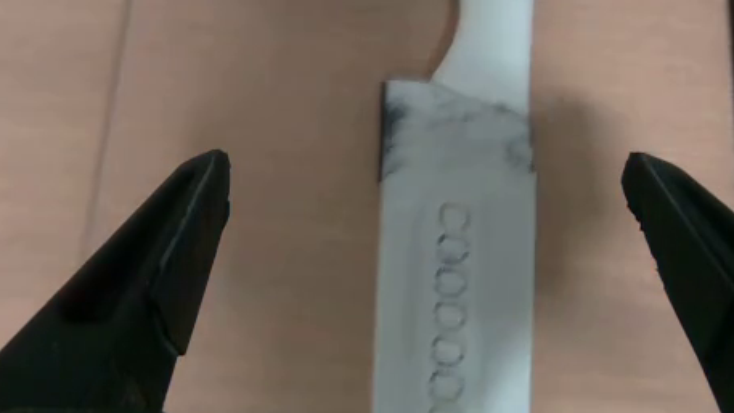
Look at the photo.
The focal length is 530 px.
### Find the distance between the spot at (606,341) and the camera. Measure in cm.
16.3 cm

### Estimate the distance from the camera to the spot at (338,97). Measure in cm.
18.1 cm

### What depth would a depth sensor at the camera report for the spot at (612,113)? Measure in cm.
17.6 cm

